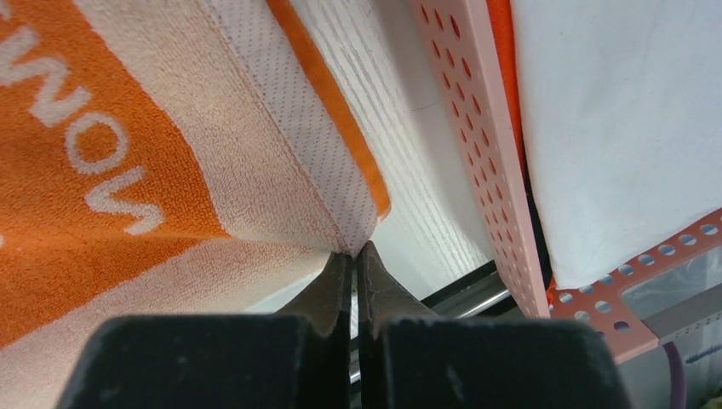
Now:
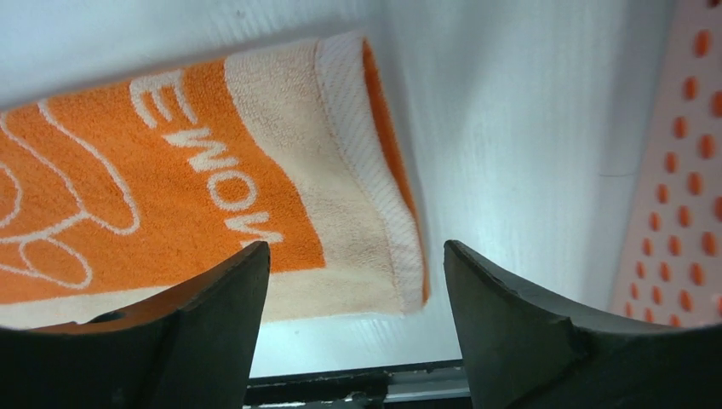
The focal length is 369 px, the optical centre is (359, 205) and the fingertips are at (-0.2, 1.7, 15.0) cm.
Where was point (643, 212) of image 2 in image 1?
[457, 131]
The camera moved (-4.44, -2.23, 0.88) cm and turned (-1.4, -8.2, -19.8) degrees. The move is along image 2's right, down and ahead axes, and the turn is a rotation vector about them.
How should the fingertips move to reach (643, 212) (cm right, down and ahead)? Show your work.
Same point in image 1: (457, 131)
Lens distortion: small
Without the rotation = (457, 131) rotated by (1.4, 8.2, 19.8) degrees = (538, 167)
Parallax in x = 538 - 643 = -105 px
Pixels from centre = 538 - 359 = 179 px
Depth = (focal length · move right - pixels from centre · move ahead) / parallax = (369 · (-4.44) - 179 · 0.88) / (-105) = (-1638.36 - 157.52) / (-105) = -1795.88 / (-105) = 17.1 cm
Right of the camera = (x - centre x) · depth / focal length = (643 - 359) · 17.1 / 369 = 13.2 cm
Down from the camera = (y - centre y) · depth / focal length = (212 - 205) · 17.1 / 369 = 0.3 cm
From the fingertips = (right, down, depth) - fingertips = (13.2, 0.3, 17.1) - (-0.2, 1.7, 15.0) = (13.4, -1.4, 2.1) cm
Between the fingers? no
